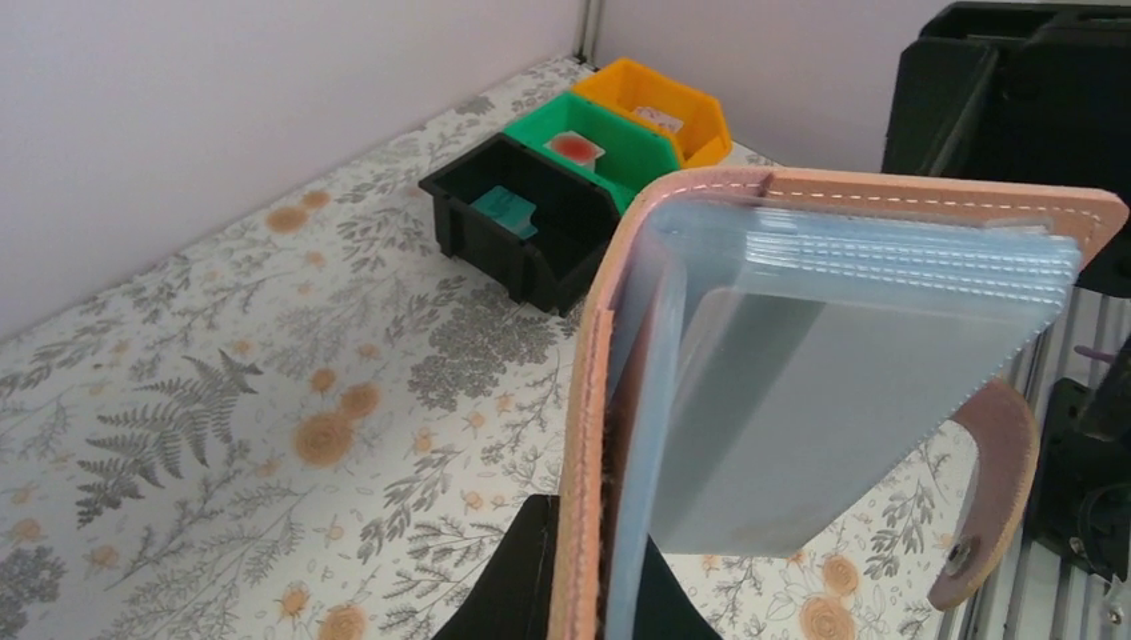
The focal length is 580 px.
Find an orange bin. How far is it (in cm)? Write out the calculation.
Location: (670, 107)
Edge pixels: (606, 68), (727, 152)
Size in pixels = √((727 − 606)² + (152 − 68)²) = 147 px
True size ≈ 18.5 cm
Depth = focal length × true size / size in pixels = 580 × 18.5 / 147 = 73.0 cm
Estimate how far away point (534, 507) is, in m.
0.08
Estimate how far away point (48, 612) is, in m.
0.36
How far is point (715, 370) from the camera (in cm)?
9.4
